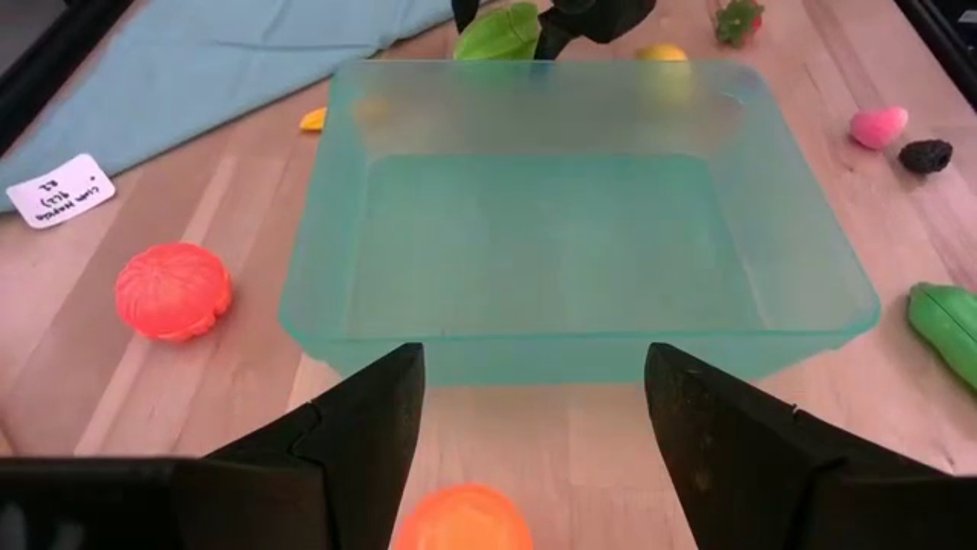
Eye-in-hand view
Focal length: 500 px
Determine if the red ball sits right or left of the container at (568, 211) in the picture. left
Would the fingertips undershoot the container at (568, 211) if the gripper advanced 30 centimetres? no
